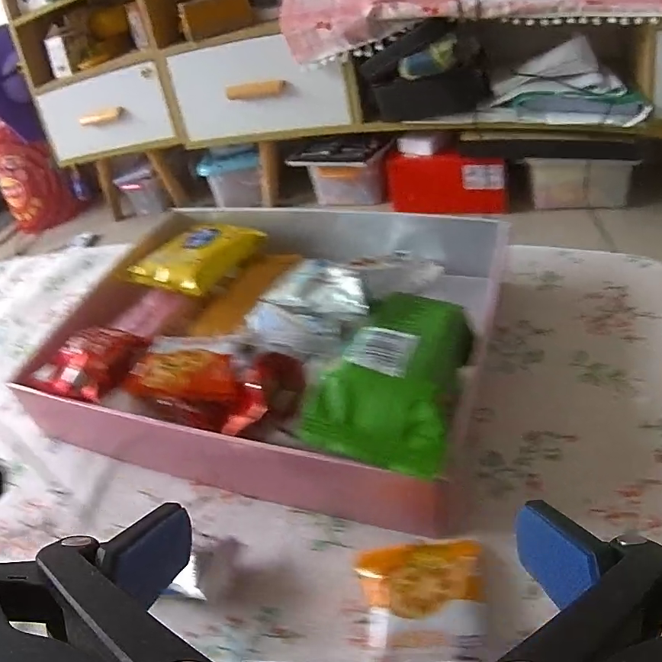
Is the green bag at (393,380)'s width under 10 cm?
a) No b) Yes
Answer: b)
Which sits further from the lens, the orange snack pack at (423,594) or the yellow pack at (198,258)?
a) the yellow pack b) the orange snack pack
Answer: a)
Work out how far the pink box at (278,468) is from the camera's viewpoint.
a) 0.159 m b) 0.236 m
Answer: b)
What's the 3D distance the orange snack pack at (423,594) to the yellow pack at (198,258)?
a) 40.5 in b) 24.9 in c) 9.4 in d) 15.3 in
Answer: c)
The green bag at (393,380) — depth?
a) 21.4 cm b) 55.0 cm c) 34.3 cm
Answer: a)
